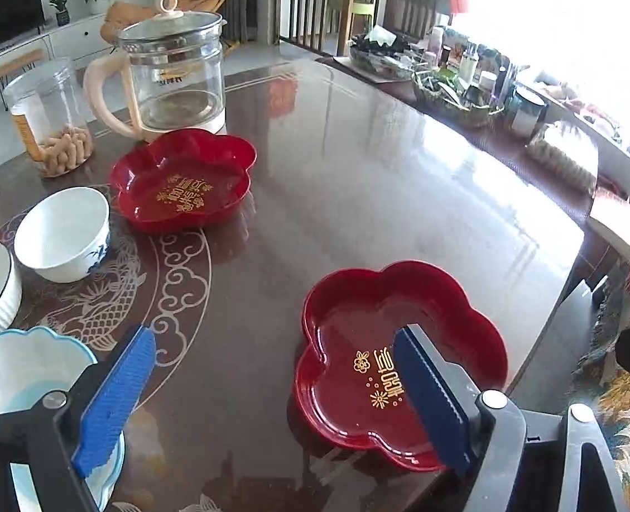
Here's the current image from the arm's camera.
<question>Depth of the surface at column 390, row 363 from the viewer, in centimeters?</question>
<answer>27.3 cm</answer>
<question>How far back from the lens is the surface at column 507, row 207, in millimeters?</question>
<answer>451 mm</answer>
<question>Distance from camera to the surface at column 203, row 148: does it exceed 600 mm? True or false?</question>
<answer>false</answer>
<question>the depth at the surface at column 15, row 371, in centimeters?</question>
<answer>20.0 cm</answer>
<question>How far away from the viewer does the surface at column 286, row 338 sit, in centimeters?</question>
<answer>29.5 cm</answer>
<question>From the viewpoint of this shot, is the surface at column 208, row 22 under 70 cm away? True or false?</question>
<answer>true</answer>
